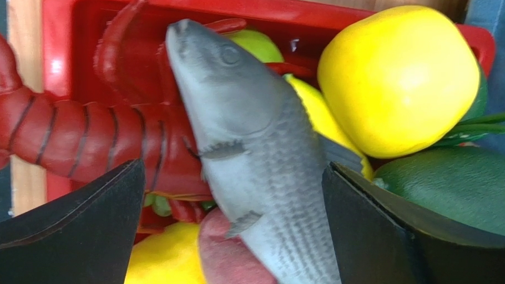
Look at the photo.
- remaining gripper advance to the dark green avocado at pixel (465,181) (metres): 0.009
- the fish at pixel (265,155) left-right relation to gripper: right
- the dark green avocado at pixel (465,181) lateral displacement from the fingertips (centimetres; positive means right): +11.5
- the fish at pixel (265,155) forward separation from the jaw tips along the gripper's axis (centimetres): 1.0
